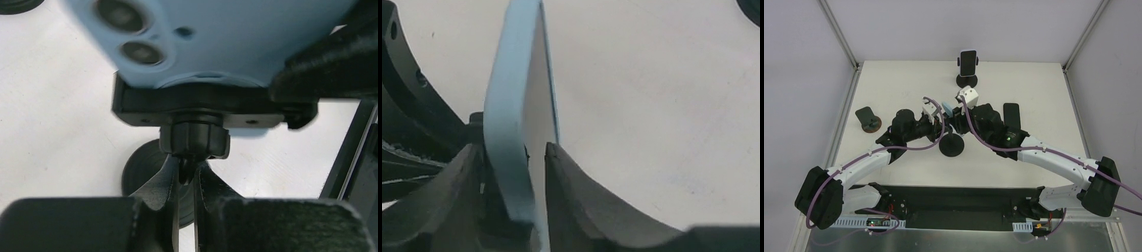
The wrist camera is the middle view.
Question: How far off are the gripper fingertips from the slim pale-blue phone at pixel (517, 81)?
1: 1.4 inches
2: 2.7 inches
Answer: 1

